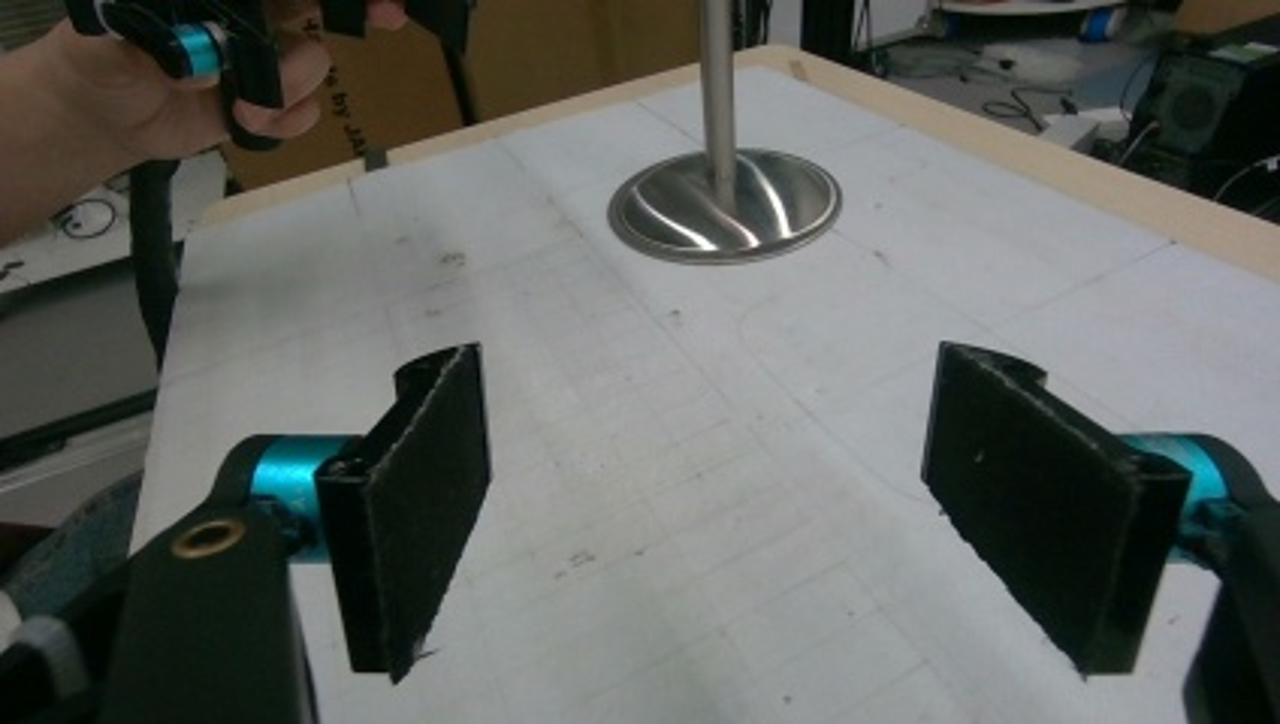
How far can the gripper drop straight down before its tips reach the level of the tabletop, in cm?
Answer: ~12.7 centimeters
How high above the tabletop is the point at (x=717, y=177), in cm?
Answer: ~2.1 centimeters
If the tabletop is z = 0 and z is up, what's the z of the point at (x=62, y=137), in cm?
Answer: ~12.0 centimeters
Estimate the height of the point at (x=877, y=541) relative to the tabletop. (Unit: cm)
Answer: ~0.0 centimeters
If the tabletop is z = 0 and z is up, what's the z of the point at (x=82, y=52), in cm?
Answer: ~15.3 centimeters
